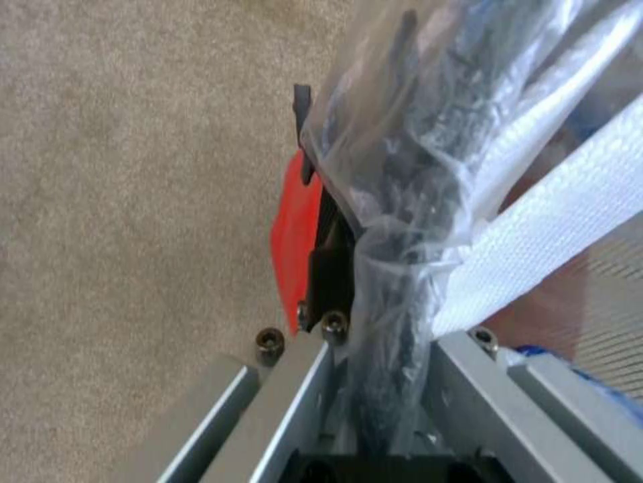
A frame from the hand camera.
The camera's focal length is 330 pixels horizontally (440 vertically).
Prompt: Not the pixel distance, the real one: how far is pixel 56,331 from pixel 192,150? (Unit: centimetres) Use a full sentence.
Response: The vector from pixel 56,331 to pixel 192,150 has a length of 21.0 centimeters.

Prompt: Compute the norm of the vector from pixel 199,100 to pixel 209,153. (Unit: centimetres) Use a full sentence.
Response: The vector from pixel 199,100 to pixel 209,153 has a length of 5.5 centimeters.

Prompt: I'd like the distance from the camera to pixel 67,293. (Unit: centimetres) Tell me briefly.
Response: Pixel 67,293 appears at a camera distance of 35.6 centimeters.

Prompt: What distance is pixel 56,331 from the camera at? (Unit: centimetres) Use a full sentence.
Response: The estimated depth of pixel 56,331 from the camera is 35.0 centimeters.

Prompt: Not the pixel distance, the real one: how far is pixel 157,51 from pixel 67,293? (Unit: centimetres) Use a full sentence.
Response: The segment joining pixel 157,51 and pixel 67,293 has a length of 24.2 centimeters.

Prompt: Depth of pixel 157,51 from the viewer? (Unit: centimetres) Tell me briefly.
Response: The camera depth at pixel 157,51 is 41.6 centimeters.

